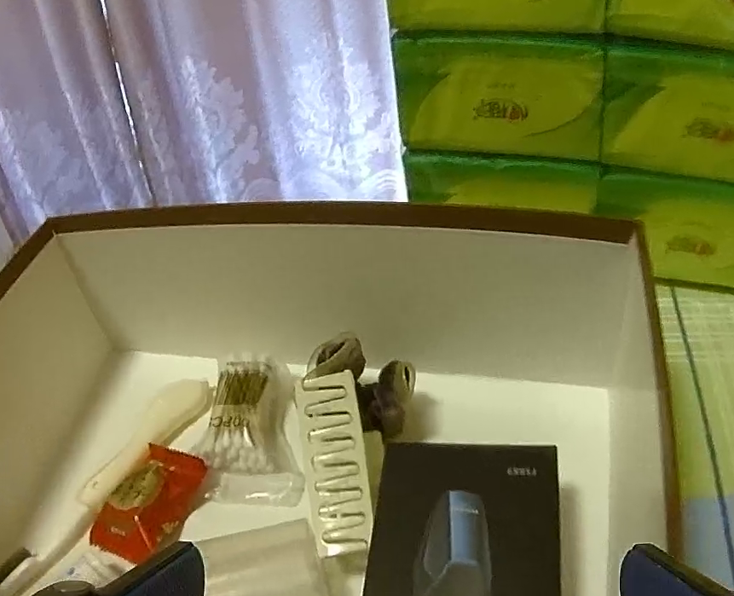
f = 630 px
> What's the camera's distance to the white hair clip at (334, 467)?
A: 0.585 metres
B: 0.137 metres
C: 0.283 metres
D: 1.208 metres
C: 0.283 metres
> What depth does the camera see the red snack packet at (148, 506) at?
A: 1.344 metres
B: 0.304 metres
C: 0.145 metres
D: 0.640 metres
B: 0.304 metres
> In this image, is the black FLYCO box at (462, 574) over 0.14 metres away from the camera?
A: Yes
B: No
A: Yes
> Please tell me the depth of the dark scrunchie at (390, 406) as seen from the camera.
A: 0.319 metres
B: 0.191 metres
A: 0.319 metres
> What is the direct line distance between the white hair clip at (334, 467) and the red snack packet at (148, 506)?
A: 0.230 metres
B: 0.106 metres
B: 0.106 metres
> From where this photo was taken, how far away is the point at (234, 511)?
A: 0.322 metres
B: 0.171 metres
A: 0.322 metres
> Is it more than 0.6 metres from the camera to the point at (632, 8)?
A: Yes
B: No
B: No
